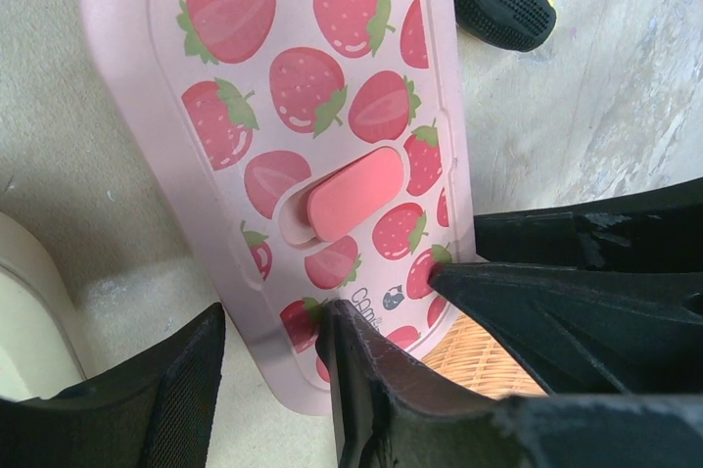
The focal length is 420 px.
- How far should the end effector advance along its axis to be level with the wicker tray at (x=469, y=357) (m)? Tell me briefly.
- 0.048 m or so.
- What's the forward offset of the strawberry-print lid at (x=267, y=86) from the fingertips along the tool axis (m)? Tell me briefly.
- 0.019 m from the fingertips.
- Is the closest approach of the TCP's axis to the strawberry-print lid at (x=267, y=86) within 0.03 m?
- nope
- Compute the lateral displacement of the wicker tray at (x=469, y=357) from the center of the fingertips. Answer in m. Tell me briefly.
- Roughly 0.121 m to the right.
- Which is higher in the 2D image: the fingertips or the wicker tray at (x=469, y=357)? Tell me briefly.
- In the 2D image, the fingertips appear higher than the wicker tray at (x=469, y=357).
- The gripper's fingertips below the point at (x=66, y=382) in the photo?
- Nope.
